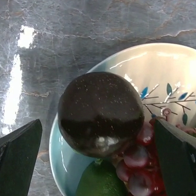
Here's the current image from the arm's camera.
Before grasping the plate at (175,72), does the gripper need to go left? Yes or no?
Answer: No
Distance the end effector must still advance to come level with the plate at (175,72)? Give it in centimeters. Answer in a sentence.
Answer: Counting only the direction the gripper points, the plate at (175,72) is ahead of the jaw tips by 6.5 cm.
